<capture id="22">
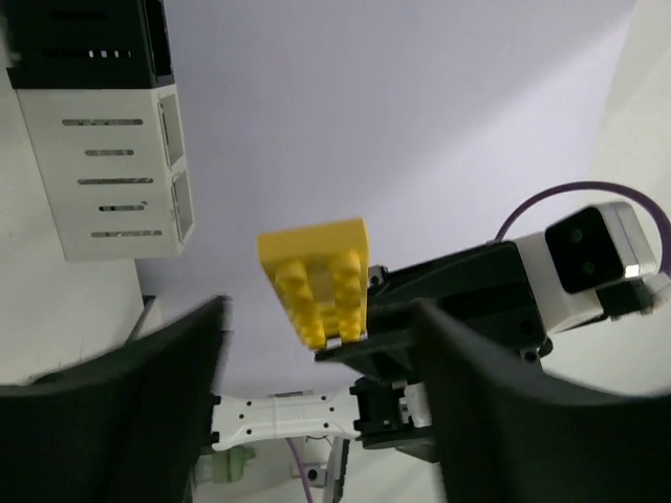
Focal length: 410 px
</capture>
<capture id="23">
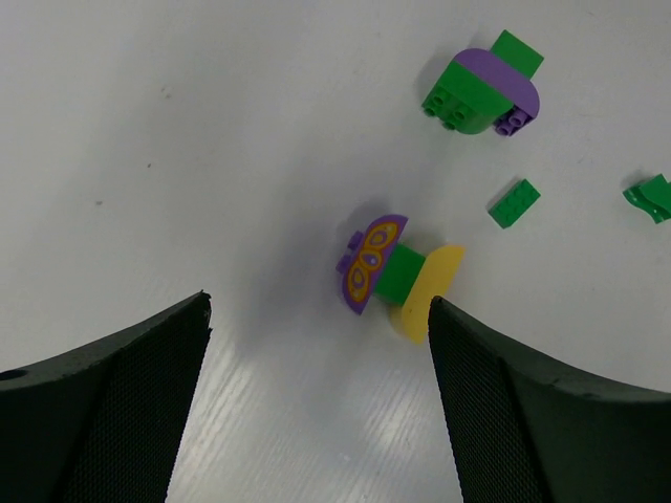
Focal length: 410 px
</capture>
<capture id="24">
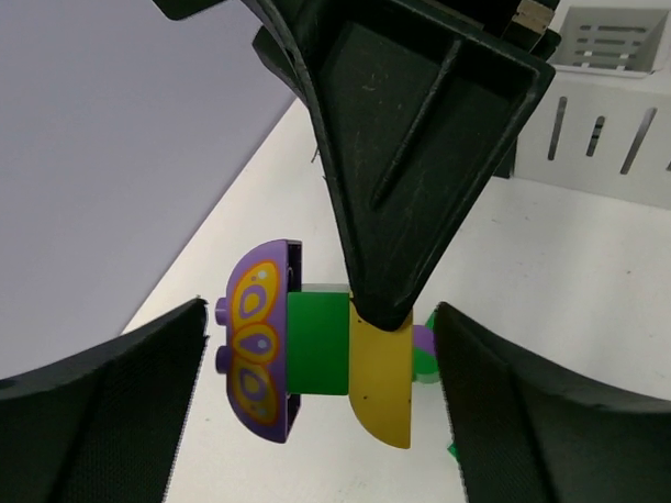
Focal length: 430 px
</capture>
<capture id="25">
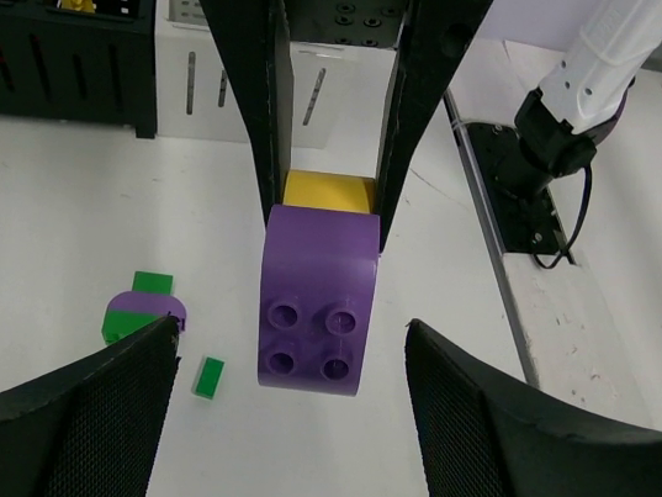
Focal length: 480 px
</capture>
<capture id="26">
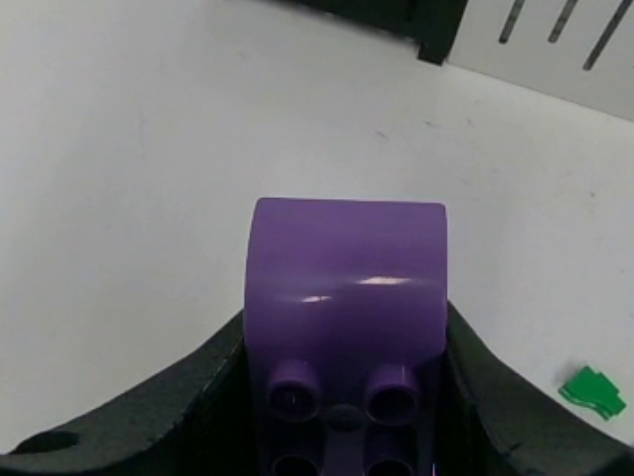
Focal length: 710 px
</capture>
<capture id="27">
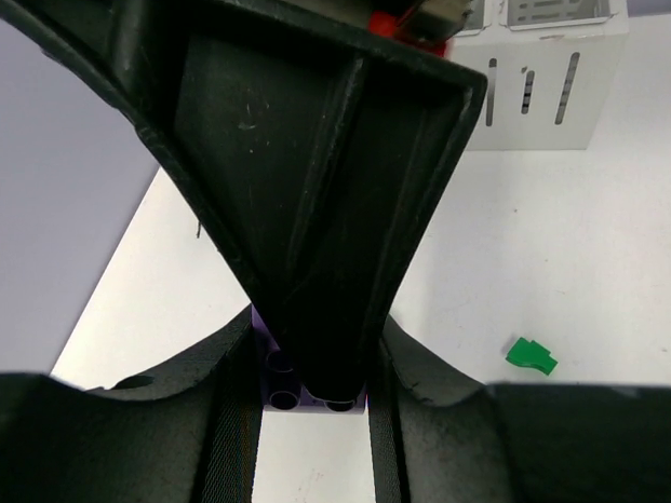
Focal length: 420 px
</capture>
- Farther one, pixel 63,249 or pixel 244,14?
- pixel 63,249
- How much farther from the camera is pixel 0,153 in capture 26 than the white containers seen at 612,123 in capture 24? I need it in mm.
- 110 millimetres
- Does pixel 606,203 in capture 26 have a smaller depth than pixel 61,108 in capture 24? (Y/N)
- N
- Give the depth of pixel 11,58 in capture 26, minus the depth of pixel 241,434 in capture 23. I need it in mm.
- 239 millimetres
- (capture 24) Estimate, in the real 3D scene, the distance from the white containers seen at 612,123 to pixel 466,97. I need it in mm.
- 305 millimetres
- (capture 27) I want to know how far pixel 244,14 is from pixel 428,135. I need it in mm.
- 41 millimetres
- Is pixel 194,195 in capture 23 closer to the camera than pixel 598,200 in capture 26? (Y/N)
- Y
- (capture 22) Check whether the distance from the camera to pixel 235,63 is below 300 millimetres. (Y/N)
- N
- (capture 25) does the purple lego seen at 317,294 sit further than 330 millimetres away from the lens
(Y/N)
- N
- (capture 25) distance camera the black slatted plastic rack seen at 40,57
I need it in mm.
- 416 millimetres
